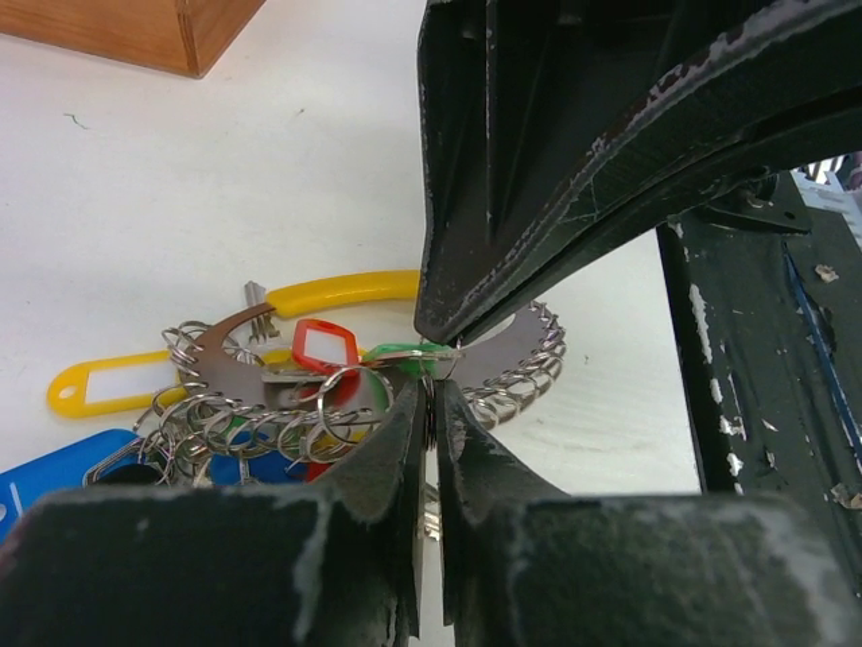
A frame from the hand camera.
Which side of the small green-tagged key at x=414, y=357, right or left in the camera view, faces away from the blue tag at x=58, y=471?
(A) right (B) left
A
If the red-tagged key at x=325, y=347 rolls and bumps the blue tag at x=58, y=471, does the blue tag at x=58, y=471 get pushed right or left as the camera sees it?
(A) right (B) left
B
